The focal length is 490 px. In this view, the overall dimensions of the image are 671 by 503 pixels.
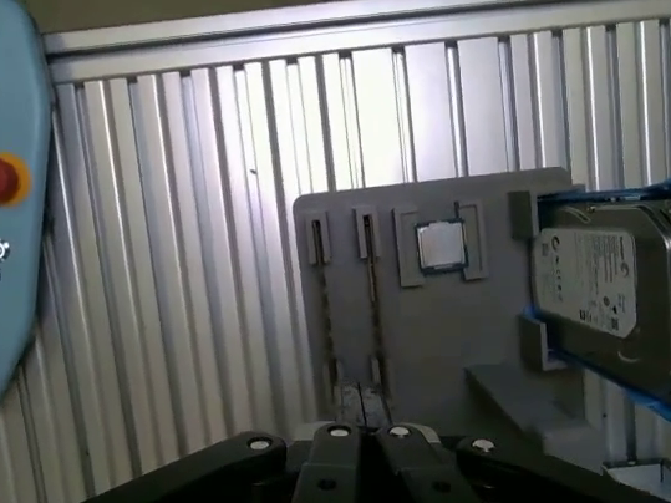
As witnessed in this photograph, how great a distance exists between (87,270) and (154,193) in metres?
0.080

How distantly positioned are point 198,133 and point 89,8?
3.102 ft

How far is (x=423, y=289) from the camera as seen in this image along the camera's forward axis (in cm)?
37.1

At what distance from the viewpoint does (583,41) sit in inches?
14.57

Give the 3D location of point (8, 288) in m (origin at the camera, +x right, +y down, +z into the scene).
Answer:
(-0.232, 0.026, 0.339)

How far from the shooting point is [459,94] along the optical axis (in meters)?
0.369

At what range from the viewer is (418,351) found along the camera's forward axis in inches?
14.75

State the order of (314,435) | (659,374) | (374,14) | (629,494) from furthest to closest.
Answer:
(374,14) → (659,374) → (314,435) → (629,494)

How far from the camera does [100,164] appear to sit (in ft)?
1.198

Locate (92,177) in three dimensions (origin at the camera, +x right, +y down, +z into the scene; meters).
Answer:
(-0.184, -0.056, 0.368)

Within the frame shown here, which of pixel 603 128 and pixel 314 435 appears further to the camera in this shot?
pixel 603 128

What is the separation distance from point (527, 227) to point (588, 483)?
0.272 m

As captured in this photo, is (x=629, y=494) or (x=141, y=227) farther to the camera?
(x=141, y=227)

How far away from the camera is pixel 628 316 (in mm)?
261

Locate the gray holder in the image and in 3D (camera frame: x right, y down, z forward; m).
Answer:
(433, 344), at (0.075, 0.071, 0.374)

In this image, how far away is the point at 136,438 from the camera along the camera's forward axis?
38.3 centimetres

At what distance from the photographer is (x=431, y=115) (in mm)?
370

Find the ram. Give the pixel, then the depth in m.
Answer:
[326, 319], 0.370 m

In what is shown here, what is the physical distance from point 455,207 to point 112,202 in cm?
25.6
